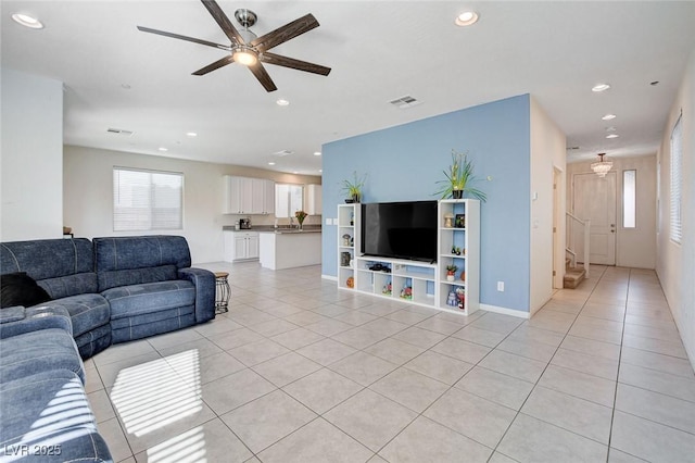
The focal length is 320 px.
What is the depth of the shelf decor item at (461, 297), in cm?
432.0
